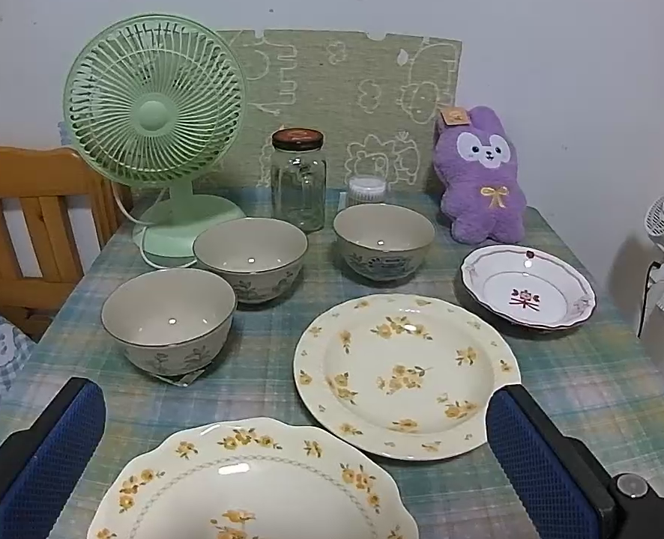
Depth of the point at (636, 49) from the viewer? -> The camera is 64.8 cm from the point at (636, 49).
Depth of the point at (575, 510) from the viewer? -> The camera is 7.1 cm from the point at (575, 510).
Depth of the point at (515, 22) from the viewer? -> The camera is 63.4 cm from the point at (515, 22).
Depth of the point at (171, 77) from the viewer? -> The camera is 44.6 cm from the point at (171, 77).
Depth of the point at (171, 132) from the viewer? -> The camera is 47.6 cm from the point at (171, 132).
